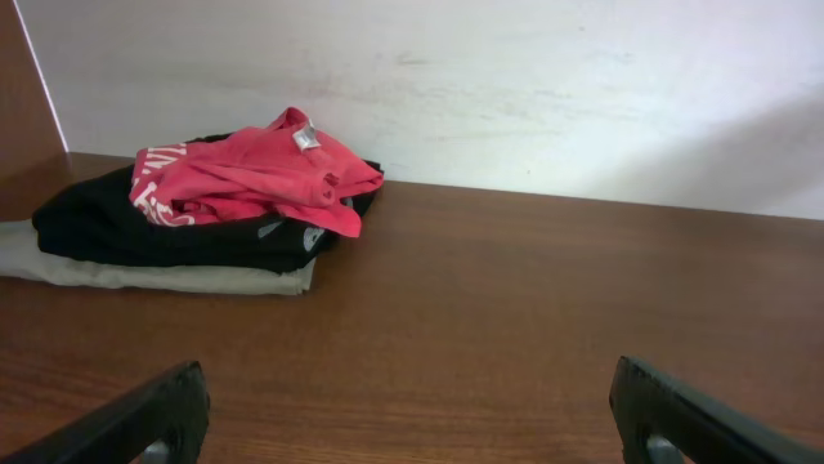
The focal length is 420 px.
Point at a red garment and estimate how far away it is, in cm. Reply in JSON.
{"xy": [245, 175], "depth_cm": 40.0}
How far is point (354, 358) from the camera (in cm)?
32.8
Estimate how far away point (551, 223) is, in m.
0.55
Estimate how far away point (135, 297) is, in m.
0.37
